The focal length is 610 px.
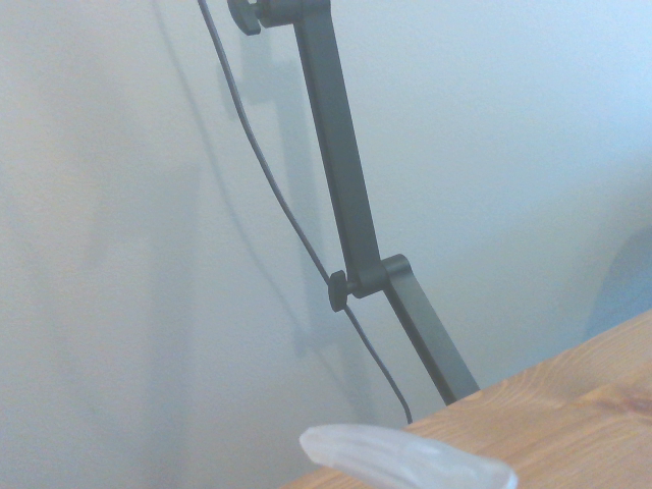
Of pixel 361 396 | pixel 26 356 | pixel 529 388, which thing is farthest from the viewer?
pixel 361 396

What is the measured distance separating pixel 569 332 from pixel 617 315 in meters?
0.11

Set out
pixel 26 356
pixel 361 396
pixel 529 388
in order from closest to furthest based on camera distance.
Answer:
pixel 529 388 < pixel 26 356 < pixel 361 396

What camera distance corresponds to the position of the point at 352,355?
0.82 meters

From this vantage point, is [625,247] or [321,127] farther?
[625,247]

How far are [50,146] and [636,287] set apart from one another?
3.075 feet

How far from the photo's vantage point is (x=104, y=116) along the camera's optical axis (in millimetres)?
578

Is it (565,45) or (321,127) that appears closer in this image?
(321,127)

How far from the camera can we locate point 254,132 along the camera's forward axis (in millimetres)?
650

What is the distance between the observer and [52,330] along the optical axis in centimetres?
61.7

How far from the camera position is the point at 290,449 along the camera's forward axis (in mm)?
817

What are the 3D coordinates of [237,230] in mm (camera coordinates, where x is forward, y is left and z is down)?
(679, 94, -23)

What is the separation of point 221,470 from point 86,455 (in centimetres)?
17.0

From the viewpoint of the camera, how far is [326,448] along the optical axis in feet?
1.19

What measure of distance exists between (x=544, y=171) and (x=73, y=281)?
62.8 centimetres

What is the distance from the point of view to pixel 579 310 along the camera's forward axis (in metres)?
1.00

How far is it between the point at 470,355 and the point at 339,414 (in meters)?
0.22

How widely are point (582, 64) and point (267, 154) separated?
1.523 feet

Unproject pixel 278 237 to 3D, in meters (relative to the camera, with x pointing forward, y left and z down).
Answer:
(0.706, 0.051, -0.016)

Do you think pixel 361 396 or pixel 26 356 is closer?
pixel 26 356

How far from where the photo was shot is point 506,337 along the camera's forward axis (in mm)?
944

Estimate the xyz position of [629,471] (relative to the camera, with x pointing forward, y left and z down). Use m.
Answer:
(0.357, -0.176, 0.126)

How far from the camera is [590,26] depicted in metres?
0.82
